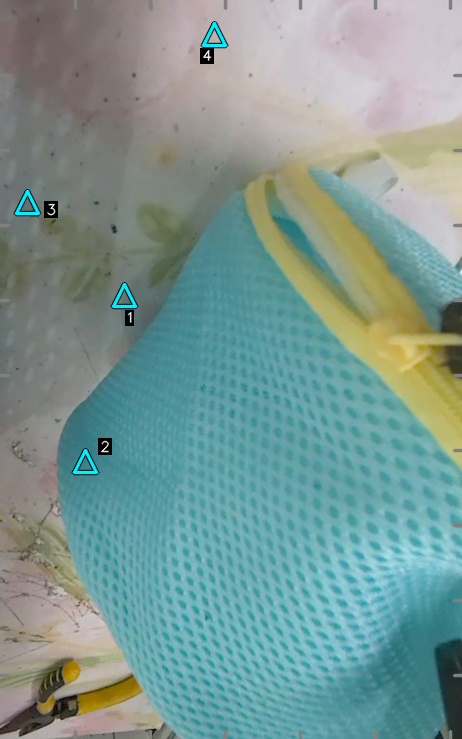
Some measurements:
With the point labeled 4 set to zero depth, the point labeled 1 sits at 0.06 m.
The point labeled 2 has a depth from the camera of 0.18 m.
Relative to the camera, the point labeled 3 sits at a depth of 0.20 m.
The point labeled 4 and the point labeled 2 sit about 0.14 m from each other.
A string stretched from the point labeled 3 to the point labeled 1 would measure 0.05 m.
